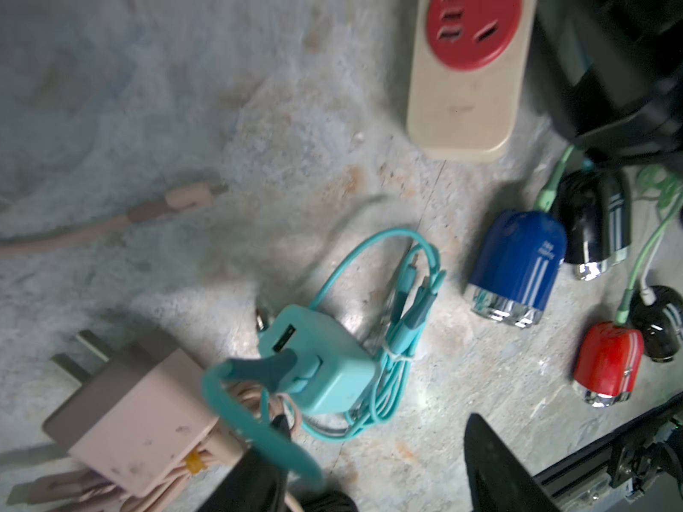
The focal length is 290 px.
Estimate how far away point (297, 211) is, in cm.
14.1
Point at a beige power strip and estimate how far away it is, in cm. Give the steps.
Pixel: (464, 105)
Endpoints: (411, 72), (522, 83)
Apparent size = √((522 - 411)² + (83 - 72)²) = 112 px
Real size ≈ 4.6 cm
Distance from the camera = focal length × real size / apparent size = 290 × 4.6 / 112 = 11.9 cm
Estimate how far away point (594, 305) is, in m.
0.26
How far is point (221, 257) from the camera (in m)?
0.13
